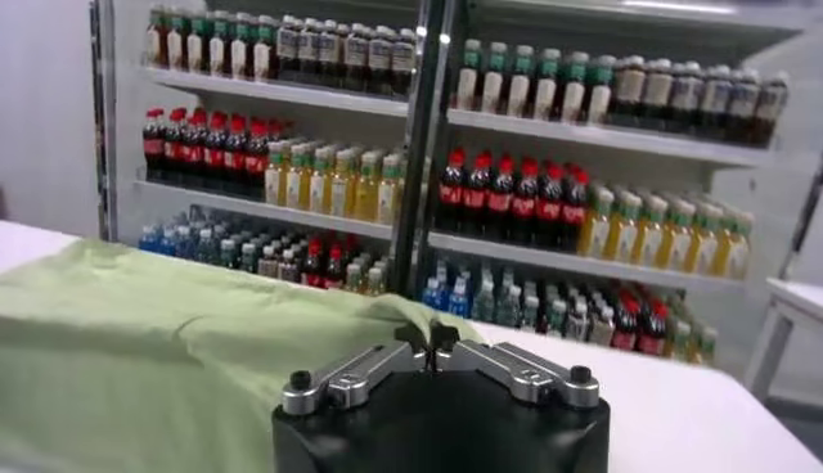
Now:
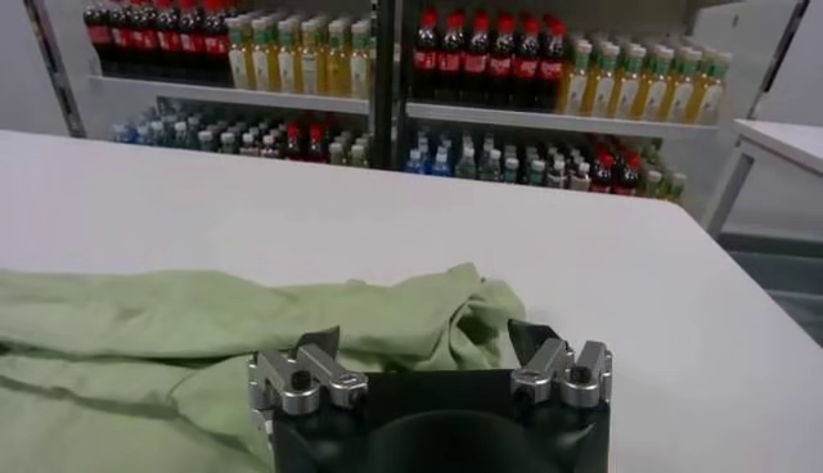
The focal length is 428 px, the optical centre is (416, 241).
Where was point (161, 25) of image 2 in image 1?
[209, 142]
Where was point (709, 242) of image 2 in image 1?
[781, 430]
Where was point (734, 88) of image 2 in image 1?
[761, 246]
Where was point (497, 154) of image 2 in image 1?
[516, 291]
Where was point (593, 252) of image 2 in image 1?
[641, 431]
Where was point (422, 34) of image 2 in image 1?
[449, 170]
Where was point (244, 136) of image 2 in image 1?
[265, 249]
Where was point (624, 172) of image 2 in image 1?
[650, 321]
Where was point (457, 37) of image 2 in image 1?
[482, 177]
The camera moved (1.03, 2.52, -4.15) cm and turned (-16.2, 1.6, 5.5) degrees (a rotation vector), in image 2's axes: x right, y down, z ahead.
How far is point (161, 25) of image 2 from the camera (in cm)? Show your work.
Match in image 1: (209, 142)
Lens distortion: small
Corrected for the turn = (209, 142) rotated by (16.2, -1.6, -5.5) degrees = (154, 24)
Parallax in x = 154 − 161 = -7 px, too small to triangulate
Estimated depth ≈ 124.6 cm
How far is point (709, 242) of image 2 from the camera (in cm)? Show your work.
Match in image 1: (781, 430)
Lens distortion: small
Corrected for the turn = (781, 430) rotated by (16.2, -1.6, -5.5) degrees = (747, 265)
Parallax in x = 747 − 709 = 38 px
Pixels from centre = 747 − 416 = 331 px
Depth = (focal length × move right − pixels from centre × move ahead) / parallax = (428 × 1.03 − 331 × (-4.15)) / 38 = (440.84 − (-1373.65)) / 38 = 1814.49 / 38 = 47.7 cm
